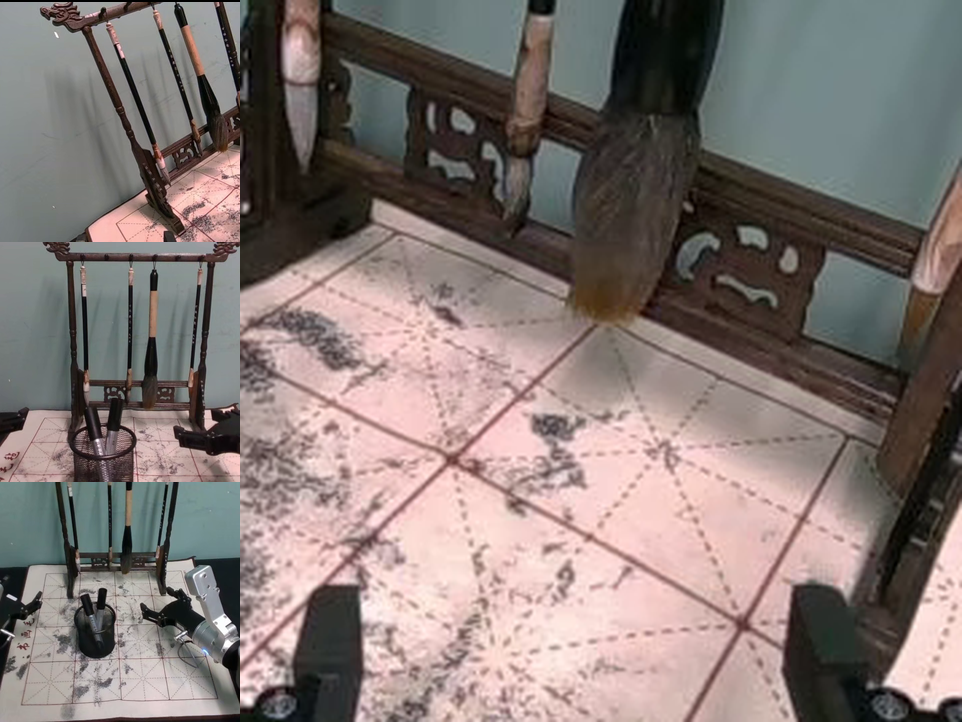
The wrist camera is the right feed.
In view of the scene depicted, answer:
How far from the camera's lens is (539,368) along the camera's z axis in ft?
1.199

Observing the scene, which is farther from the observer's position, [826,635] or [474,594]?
[474,594]

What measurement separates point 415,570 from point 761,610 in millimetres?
96

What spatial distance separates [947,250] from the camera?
25.3 centimetres

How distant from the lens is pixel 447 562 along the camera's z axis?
0.294 meters

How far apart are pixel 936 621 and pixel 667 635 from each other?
0.078 metres

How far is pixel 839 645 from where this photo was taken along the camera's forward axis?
154 mm

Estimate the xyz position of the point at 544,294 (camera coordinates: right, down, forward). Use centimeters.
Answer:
(-2.2, -2.6, 40.1)

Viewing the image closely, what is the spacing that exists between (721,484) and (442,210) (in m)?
0.123

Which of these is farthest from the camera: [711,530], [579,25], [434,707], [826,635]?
[579,25]

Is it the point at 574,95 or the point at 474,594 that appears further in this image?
the point at 574,95

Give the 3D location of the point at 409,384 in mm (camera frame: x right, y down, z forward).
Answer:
(-64, 8, 349)

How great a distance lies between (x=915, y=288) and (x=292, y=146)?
20.6 cm

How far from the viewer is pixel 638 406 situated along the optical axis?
1.177ft

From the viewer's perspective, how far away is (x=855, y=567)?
1.044 ft

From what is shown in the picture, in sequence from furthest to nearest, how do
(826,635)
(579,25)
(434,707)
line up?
(579,25) → (434,707) → (826,635)

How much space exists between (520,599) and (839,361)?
0.109 m

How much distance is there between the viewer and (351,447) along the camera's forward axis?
0.323 metres

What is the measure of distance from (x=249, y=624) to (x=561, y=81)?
0.789 ft

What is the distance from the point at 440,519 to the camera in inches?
12.04

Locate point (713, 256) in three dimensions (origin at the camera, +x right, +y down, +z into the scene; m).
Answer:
(0.031, -0.030, 0.300)

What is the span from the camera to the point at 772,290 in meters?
0.297

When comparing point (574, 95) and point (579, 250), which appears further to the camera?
point (574, 95)
